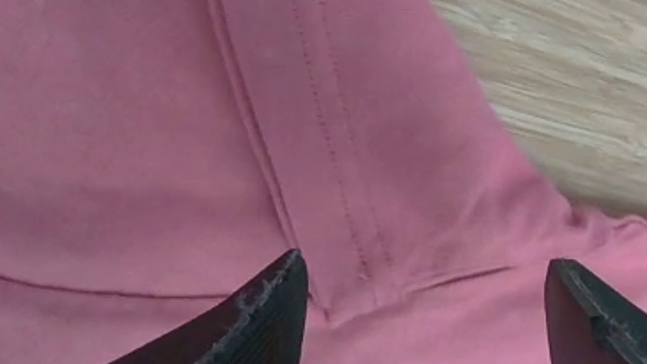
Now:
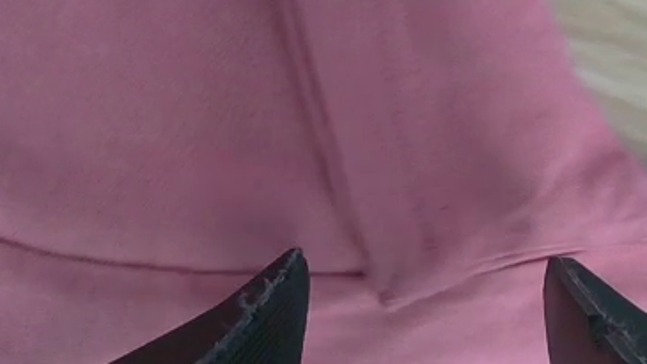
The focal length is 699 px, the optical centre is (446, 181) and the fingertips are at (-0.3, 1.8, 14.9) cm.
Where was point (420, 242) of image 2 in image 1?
[359, 264]
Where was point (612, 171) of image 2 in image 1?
[527, 195]
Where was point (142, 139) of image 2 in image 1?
[108, 183]
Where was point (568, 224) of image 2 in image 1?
[489, 244]
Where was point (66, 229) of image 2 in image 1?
[45, 263]
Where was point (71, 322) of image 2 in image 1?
[52, 344]
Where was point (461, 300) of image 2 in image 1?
[398, 316]
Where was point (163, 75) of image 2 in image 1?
[126, 128]
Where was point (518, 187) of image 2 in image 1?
[443, 213]
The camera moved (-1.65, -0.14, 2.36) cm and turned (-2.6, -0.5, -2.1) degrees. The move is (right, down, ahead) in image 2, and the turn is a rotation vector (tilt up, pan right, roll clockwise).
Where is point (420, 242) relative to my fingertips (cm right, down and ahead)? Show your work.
In image 1: (359, 264)
Lens distortion: small
With the camera's turn undone = (359, 264) rotated by (2.6, 0.5, 2.1) degrees = (363, 229)
Shift in x = 363 - 420 = -57 px
Pixels from centre = 363 - 446 = -83 px
Depth = (focal length * move right - pixels from centre * move ahead) / shift = (699 * (-1.65) - (-83) * 2.36) / (-57) = (-1153.35 - (-195.88)) / (-57) = -957.47 / (-57) = 16.8 cm
Right of the camera = (x - centre x) * depth / focal length = (420 - 446) * 16.8 / 699 = -0.6 cm
Down from the camera = (y - centre y) * depth / focal length = (242 - 181) * 16.8 / 699 = 1.5 cm
Offset = (right, down, depth) - fingertips = (-0.6, 1.5, 16.8) - (-0.3, 1.8, 14.9) = (-0.3, -0.3, 1.9) cm
Between the fingers? maybe
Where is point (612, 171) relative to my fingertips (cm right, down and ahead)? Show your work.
In image 1: (527, 195)
Lens distortion: small
With the camera's turn undone = (527, 195) rotated by (2.6, 0.5, 2.1) degrees = (533, 166)
Shift in x = 533 - 612 = -79 px
Pixels from centre = 533 - 446 = 87 px
Depth = (focal length * move right - pixels from centre * move ahead) / shift = (699 * (-1.65) - 87 * 2.36) / (-79) = (-1153.35 - 205.32) / (-79) = -1358.67 / (-79) = 17.2 cm
Right of the camera = (x - centre x) * depth / focal length = (612 - 446) * 17.2 / 699 = 4.1 cm
Down from the camera = (y - centre y) * depth / focal length = (171 - 181) * 17.2 / 699 = -0.2 cm
Offset = (right, down, depth) - fingertips = (4.1, -0.2, 17.2) - (-0.3, 1.8, 14.9) = (4.4, -2.0, 2.3) cm
Between the fingers? no
